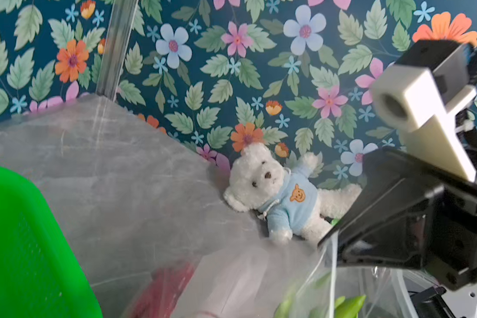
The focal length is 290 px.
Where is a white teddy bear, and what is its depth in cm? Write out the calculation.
Location: (268, 188)
Edges: (239, 158), (322, 217)
Apparent size = sqrt((322 - 239)^2 + (217 - 158)^2) = 102 px
True size ≈ 22.1 cm
Depth = focal length * true size / apparent size = 290 * 22.1 / 102 = 62.8 cm
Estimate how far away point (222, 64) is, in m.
0.67
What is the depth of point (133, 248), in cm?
43.8
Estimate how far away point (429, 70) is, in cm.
15.9
